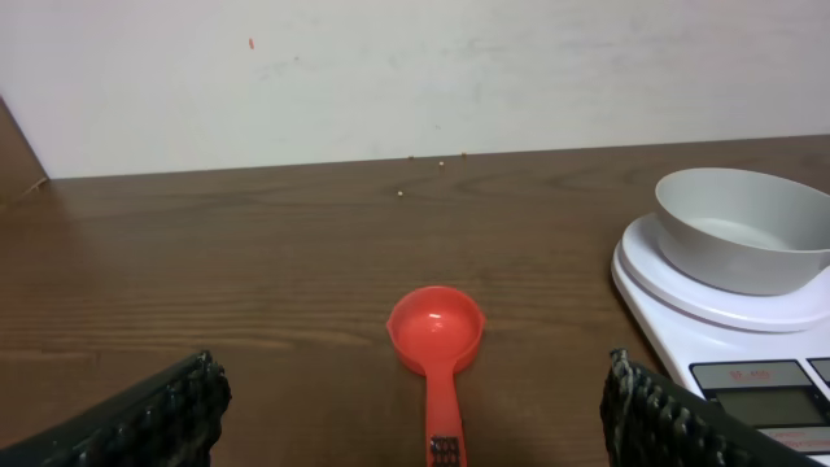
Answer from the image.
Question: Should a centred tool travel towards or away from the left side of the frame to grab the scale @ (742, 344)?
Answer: away from

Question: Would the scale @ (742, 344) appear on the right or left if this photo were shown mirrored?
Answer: left

